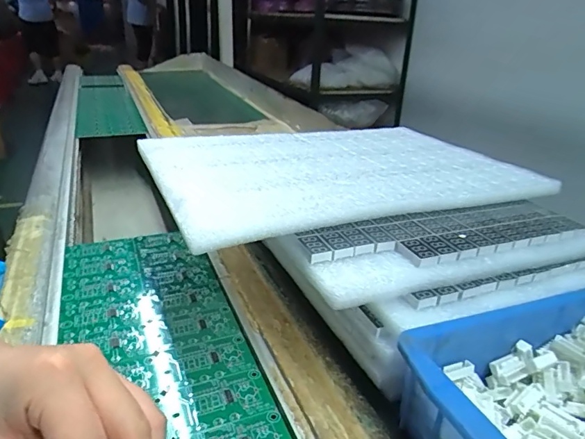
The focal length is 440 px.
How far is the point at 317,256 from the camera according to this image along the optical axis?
0.875 feet

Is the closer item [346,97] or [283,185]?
[283,185]

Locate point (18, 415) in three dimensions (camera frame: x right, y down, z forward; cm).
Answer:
(-11.8, 8.4, 19.0)

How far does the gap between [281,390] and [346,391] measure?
41mm

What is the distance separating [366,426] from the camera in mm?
250

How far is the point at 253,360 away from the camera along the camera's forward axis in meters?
0.31

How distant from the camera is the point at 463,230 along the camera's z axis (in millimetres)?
302

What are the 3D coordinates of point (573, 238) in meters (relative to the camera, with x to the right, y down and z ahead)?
(0.195, 0.013, 0.307)

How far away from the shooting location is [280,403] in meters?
0.27

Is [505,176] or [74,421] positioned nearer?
[74,421]

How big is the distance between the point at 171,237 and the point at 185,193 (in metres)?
0.17

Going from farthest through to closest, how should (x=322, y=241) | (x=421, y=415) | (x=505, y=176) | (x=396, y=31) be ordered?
(x=396, y=31) → (x=505, y=176) → (x=322, y=241) → (x=421, y=415)

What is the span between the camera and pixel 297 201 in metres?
0.30

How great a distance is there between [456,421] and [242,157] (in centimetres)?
27.0

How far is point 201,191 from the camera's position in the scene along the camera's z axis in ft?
1.04

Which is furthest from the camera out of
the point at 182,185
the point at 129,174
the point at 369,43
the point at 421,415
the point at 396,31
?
the point at 369,43

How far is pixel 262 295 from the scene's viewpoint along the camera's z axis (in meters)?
0.36

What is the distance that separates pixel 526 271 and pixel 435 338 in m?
0.10

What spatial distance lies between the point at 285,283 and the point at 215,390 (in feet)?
0.38

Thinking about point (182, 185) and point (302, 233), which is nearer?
point (302, 233)

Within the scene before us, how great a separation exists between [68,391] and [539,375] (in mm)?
252

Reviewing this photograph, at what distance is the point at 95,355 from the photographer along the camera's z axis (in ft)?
0.72

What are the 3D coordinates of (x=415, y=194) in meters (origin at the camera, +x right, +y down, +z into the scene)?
(0.090, -0.018, 0.325)
